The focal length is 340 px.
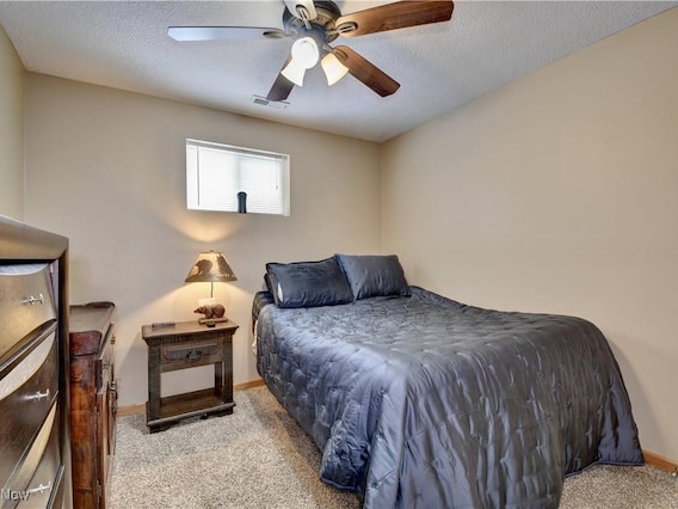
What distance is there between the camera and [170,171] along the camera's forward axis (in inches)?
111

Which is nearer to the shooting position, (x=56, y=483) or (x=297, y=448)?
(x=56, y=483)

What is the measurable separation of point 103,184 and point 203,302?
1.15m

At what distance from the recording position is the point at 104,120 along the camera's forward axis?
2596 millimetres

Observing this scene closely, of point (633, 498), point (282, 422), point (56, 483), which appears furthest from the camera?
point (282, 422)

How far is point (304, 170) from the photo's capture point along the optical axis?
344cm

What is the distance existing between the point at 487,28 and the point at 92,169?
2.83 m

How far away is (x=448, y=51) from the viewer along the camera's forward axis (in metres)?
2.18

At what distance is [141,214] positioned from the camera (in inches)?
107

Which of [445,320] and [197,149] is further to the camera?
[197,149]

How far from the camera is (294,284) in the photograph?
8.83 feet

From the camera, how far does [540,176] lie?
2414mm

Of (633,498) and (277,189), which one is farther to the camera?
(277,189)

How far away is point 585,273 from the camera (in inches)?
85.3

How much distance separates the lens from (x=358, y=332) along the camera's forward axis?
185 centimetres

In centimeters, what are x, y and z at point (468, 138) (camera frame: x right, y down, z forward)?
(111, -100, 292)

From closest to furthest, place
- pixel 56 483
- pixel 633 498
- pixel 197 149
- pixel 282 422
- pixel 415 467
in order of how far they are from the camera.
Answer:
1. pixel 56 483
2. pixel 415 467
3. pixel 633 498
4. pixel 282 422
5. pixel 197 149

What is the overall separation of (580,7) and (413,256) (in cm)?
223

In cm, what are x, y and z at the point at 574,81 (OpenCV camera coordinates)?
(155, -113, 222)

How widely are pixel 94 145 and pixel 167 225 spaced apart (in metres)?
0.75

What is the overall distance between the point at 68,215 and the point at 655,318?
3.81m

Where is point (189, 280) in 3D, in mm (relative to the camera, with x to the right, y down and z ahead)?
(-1140, 196, 2624)

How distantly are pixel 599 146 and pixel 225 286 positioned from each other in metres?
2.94
